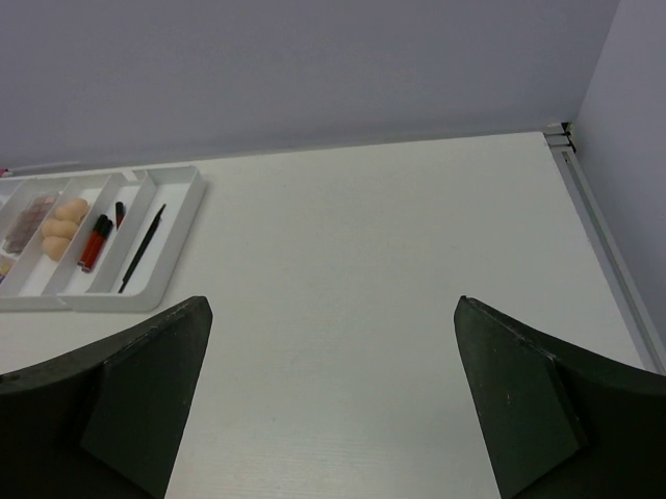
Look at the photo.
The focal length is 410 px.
Is the spot at pixel (248, 382) less than 200 millimetres out from the lens?
Answer:
No.
which one is more distant the spot at pixel (149, 137) or the spot at pixel (556, 279)
Answer:
spot at pixel (149, 137)
Of the spot at pixel (49, 350) and the spot at pixel (200, 83), which lies nearer to the camera?
Answer:
spot at pixel (49, 350)
